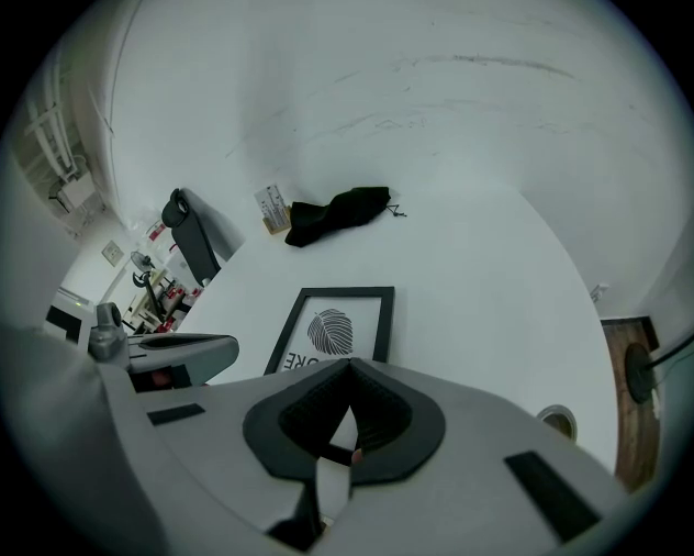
distance camera pixel [344, 123]
a) 25.1 in b) 50.4 in c) 12.5 in
-> c
Need the farther of pixel [238, 351] and pixel [230, 215] from the camera.
a) pixel [238, 351] b) pixel [230, 215]
-> b
What's the camera's distance to pixel [493, 198]?
a) 11.4 in b) 16.4 in
-> a
Determine whether pixel [208, 345] is positioned at a distance of less than 2 in from the camera.
a) No b) Yes
-> a
Pixel [230, 215] is how far from pixel [238, 351]?
a) 32.8 in b) 16.2 in
-> a
Is pixel [279, 365] in front of pixel [247, 211], as seen from the camera?
a) Yes b) No
-> a
dist pixel [279, 365] to pixel [493, 198]?
a) 12.9 in b) 7.9 in c) 21.2 in
-> c
Checking: how far is pixel [208, 345] from pixel [344, 123]?
a) 44.2 in b) 66.8 in c) 29.3 in d) 19.4 in
-> d
